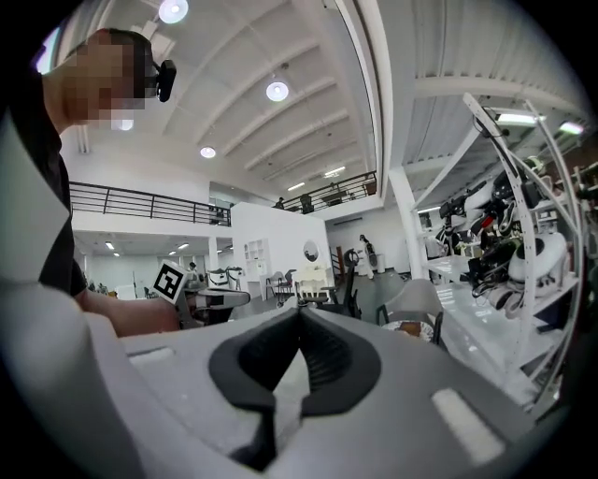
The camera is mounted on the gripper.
Q: Can you see whether the spot at pixel 231,272 or the spot at pixel 318,263 is farther from the camera?
A: The spot at pixel 231,272.
Q: Under 300 centimetres from the camera, the spot at pixel 246,160? Reply YES or NO.
A: NO.
Q: Quick one: depth of the spot at pixel 329,108? Say it as you would aloud.
A: Four hundred twenty-six centimetres.
Q: Of the spot at pixel 284,192 and the spot at pixel 364,142, which has the smaller depth?
A: The spot at pixel 364,142.
Q: The spot at pixel 424,183: more than 200 centimetres from the lens or not? Reply YES or NO.
A: YES.
